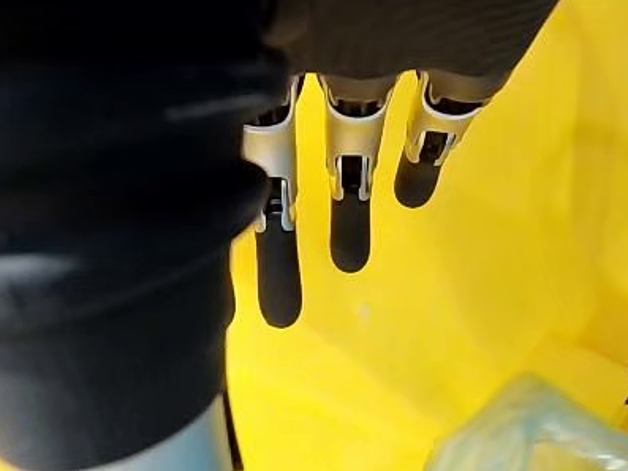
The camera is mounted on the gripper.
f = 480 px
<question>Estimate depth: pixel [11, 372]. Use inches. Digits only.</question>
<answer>2.0</answer>
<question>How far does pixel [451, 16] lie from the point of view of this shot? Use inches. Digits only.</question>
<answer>2.5</answer>
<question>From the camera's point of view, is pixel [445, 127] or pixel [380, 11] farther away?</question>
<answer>pixel [445, 127]</answer>
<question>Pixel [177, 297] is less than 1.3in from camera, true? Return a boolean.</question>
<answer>False</answer>
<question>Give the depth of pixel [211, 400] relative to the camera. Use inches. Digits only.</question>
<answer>2.6</answer>
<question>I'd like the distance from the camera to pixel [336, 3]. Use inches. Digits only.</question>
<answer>2.4</answer>
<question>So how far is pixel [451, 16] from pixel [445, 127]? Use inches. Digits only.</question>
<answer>2.4</answer>
